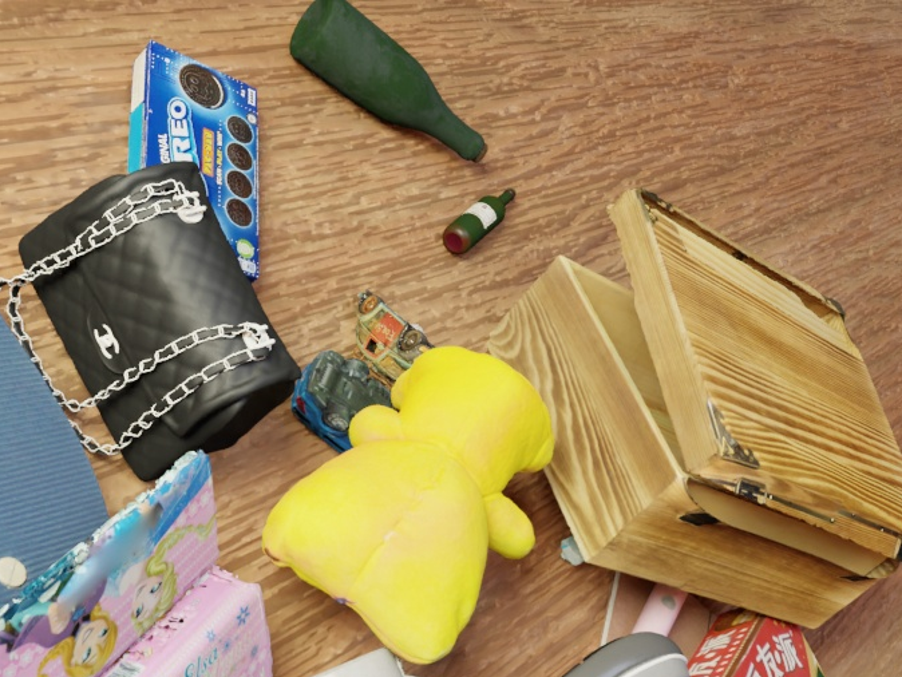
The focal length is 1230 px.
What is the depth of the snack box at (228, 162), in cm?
78.3
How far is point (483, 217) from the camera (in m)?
0.964
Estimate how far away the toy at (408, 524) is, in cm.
71.6
